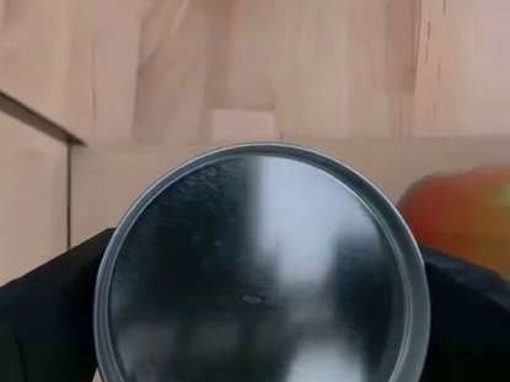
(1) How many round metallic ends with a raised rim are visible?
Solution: Just one
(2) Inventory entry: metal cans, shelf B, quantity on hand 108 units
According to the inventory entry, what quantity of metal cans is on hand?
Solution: 108 units
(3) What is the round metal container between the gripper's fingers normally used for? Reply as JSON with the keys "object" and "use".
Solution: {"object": "can", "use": "storing food or drink"}
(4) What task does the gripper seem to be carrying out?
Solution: It seems to be gripping or holding a round metal can above a wooden surface.
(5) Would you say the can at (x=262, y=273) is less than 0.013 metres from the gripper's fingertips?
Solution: nope
